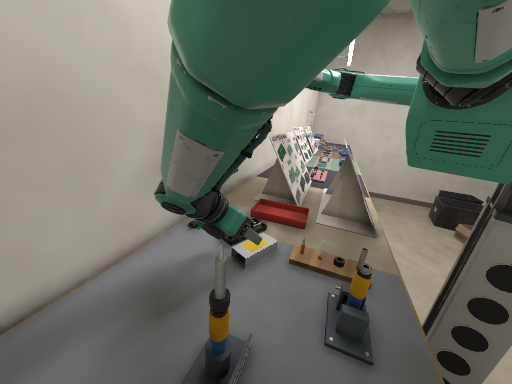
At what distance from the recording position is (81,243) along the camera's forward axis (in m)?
0.388

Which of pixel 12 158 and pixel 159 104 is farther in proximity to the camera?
pixel 159 104

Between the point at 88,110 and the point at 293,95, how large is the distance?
0.401 metres

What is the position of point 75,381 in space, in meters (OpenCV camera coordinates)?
(-0.227, 0.238, 0.256)

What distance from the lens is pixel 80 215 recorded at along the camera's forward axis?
1.236ft

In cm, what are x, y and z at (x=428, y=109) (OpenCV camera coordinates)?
(36.2, -17.3, 42.9)

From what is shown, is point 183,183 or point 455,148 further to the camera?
point 455,148

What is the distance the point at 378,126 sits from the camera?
3160 millimetres

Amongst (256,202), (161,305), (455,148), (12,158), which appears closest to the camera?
(12,158)

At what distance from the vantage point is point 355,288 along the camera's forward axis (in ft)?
1.057

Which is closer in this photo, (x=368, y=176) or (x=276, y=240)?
(x=276, y=240)

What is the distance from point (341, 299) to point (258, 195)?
0.579 m

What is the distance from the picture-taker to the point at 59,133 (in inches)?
12.76

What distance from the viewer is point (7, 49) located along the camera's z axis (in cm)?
25.9

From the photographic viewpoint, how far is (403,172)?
3.220 metres

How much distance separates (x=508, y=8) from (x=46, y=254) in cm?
57.8

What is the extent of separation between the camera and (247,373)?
280 mm

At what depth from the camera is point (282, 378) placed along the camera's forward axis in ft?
0.911

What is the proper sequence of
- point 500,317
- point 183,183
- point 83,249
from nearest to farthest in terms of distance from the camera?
point 183,183 → point 83,249 → point 500,317

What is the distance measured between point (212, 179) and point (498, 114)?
520mm

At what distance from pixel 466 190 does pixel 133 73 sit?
422.9 cm

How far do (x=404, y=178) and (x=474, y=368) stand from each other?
332.5 cm

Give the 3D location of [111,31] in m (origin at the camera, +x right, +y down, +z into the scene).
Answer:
(-0.257, -0.285, 0.363)
